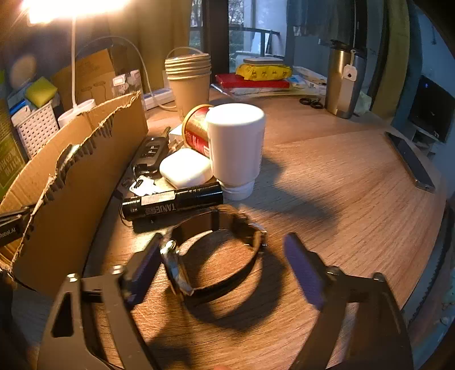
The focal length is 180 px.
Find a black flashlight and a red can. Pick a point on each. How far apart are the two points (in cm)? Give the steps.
Black flashlight: at (173, 203), depth ≈ 13.3 cm
Red can: at (196, 131), depth ≈ 16.9 cm
Offset across the image ≈ 7.0 cm
Depth offset = 16.9 - 13.3 = 3.6 cm
Distance = sqrt(offset across the image^2 + depth offset^2) = sqrt(7.0^2 + 3.6^2) = 7.9 cm
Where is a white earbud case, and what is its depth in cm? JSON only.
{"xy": [185, 168], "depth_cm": 16.1}
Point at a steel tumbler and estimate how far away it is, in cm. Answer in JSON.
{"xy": [344, 85], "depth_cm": 23.9}
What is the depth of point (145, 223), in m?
0.139
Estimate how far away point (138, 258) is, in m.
0.073
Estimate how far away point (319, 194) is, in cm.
15.7
